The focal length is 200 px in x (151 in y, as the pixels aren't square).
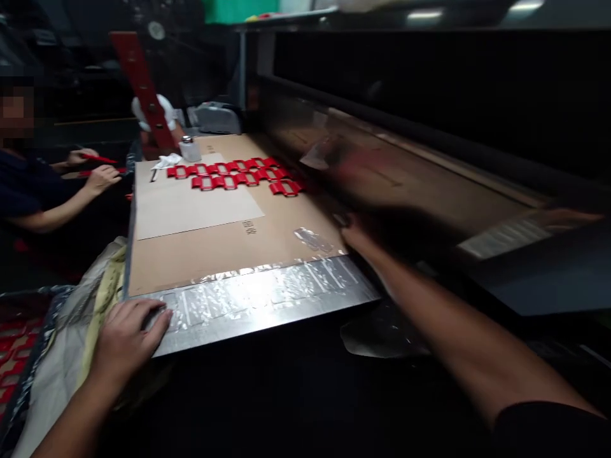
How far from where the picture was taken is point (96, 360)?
207 mm

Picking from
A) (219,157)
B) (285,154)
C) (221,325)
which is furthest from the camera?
(285,154)

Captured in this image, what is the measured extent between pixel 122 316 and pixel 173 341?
0.101 metres

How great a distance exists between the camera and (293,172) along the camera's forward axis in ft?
2.225

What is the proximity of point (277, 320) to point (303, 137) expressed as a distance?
682 millimetres

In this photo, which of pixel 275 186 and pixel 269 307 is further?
pixel 275 186

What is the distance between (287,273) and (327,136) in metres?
0.464

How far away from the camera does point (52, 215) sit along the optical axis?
0.397 metres

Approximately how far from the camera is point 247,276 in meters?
0.391

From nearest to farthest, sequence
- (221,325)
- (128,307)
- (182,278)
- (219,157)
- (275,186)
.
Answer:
(128,307), (221,325), (182,278), (275,186), (219,157)

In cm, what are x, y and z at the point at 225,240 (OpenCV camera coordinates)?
(-18.6, 3.5, 44.0)

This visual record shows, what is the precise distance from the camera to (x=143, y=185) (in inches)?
20.13

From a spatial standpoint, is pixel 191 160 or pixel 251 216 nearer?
pixel 251 216

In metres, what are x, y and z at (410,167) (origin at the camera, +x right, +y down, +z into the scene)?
(0.173, -0.142, 0.415)

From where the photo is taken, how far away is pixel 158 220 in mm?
431

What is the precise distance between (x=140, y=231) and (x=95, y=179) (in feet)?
1.038

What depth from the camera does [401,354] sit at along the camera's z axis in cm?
56.3

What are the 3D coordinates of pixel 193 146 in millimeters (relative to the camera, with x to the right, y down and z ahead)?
(-374, -375, 603)

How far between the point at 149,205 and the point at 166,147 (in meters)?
0.336

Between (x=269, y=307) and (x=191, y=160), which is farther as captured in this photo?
(x=191, y=160)

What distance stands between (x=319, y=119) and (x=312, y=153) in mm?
124

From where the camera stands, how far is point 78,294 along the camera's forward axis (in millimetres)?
317

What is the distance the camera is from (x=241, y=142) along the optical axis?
82.6 cm
